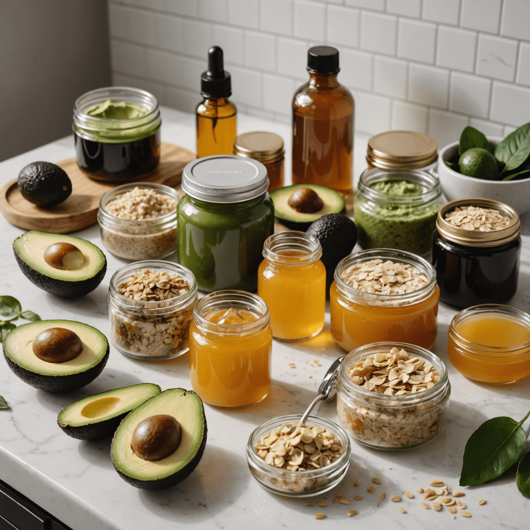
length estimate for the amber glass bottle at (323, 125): 0.16 m
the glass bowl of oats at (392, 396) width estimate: 0.10 m
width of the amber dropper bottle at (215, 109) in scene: 0.05 m
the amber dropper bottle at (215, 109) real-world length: 0.13 m
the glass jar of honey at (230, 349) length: 0.11 m
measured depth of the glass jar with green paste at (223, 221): 1.05 m
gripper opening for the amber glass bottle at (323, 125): 0.07 m
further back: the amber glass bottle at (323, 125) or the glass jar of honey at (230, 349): the amber glass bottle
